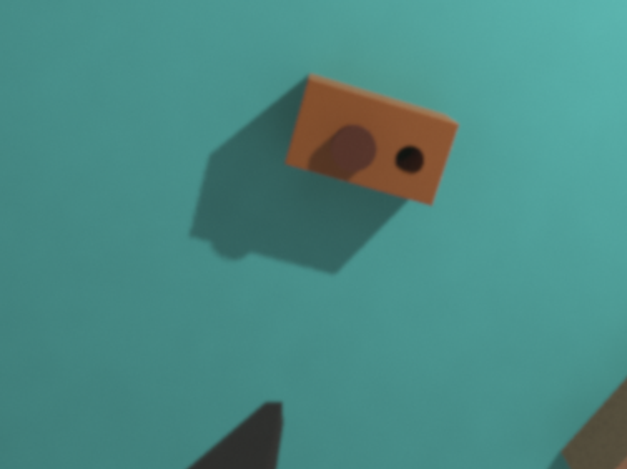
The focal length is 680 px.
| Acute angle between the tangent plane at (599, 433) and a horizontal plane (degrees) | 90 |
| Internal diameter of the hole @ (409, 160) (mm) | 14 |
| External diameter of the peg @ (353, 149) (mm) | 21 |
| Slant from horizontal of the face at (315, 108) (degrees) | 0 |
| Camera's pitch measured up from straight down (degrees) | 17 |
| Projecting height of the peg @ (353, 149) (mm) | 8 |
